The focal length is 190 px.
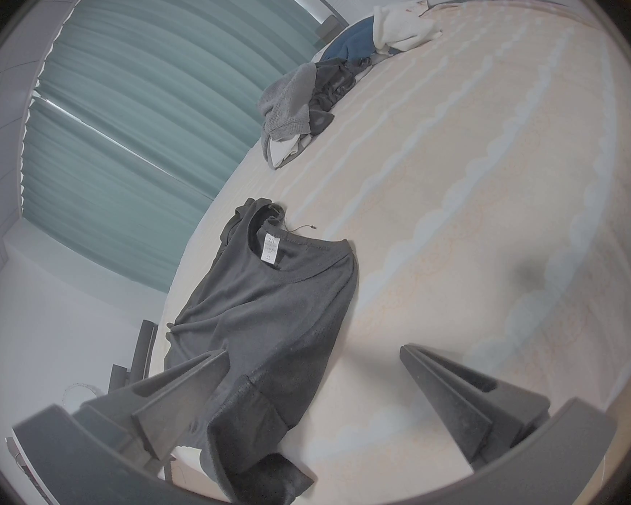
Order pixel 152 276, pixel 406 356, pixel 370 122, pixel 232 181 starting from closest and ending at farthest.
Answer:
pixel 406 356, pixel 370 122, pixel 232 181, pixel 152 276

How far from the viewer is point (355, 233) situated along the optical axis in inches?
6.09

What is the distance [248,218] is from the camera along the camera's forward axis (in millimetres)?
276

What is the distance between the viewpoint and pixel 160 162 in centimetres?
119.5

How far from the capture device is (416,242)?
113 mm

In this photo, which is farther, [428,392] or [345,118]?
[345,118]

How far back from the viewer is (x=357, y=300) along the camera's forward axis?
12.5 centimetres

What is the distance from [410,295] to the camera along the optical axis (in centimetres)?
10.2

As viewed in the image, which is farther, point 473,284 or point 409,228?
point 409,228

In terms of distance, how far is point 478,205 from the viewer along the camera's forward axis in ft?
0.298

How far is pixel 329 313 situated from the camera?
0.129 m

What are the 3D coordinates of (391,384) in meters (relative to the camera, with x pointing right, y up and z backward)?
(0.042, -0.071, -0.084)

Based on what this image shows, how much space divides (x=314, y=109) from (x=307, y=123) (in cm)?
3.3

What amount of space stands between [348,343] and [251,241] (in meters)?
0.199

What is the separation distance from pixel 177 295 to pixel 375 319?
88.3cm

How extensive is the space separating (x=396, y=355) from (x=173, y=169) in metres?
1.887

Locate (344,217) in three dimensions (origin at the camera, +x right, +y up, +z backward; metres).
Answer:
(0.027, 0.033, -0.174)

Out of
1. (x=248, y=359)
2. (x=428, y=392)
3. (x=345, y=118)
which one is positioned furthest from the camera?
(x=345, y=118)

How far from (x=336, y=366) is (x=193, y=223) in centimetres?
199.7

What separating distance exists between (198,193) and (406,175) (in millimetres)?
1819

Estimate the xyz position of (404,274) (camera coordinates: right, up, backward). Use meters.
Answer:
(0.055, -0.013, -0.110)

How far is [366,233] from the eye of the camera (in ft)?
0.478

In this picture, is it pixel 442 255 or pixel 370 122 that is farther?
pixel 370 122
